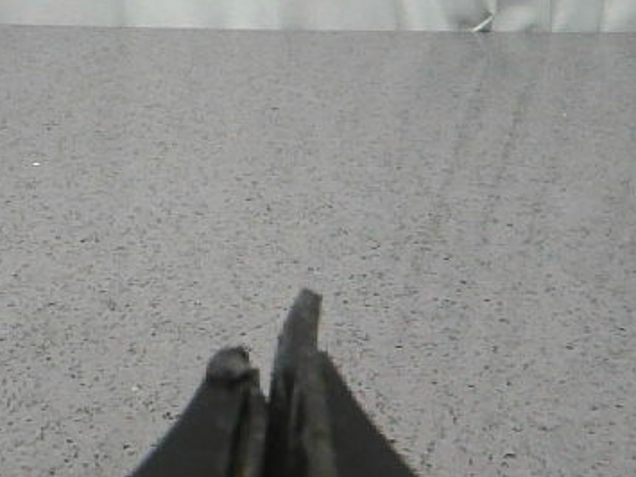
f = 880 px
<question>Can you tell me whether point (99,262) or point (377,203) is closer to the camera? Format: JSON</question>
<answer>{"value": "point (99,262)"}</answer>
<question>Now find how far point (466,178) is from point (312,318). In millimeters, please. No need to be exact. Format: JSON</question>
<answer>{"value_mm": 448}</answer>
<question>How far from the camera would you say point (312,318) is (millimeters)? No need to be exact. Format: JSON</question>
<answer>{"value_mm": 129}</answer>
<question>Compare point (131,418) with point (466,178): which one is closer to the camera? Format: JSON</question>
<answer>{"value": "point (131,418)"}</answer>
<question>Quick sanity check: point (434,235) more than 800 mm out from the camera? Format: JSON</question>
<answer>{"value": false}</answer>
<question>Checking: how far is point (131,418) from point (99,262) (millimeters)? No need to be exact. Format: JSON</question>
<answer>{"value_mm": 118}</answer>
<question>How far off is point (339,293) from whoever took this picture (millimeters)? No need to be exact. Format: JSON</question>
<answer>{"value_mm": 441}</answer>
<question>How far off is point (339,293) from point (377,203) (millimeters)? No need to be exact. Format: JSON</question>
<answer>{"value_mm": 100}</answer>
